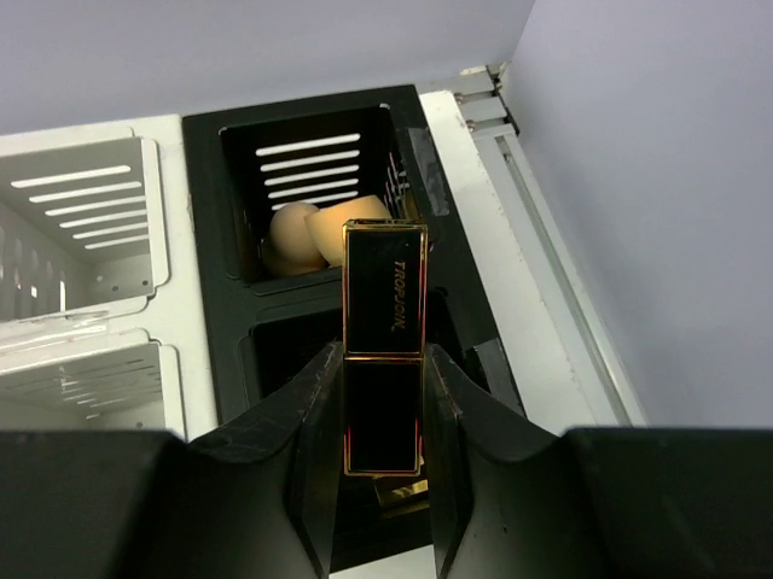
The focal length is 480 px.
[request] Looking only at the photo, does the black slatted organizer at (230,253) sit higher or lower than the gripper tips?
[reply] The black slatted organizer at (230,253) is higher in the photo.
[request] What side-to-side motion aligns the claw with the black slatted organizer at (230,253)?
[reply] About 5.9 centimeters to the left, I think.
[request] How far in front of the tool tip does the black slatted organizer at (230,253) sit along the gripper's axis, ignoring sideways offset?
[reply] Roughly 4.8 centimeters.
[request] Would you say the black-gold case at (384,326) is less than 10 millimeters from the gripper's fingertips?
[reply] Nope
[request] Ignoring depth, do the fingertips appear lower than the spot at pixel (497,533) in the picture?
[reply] Nope.
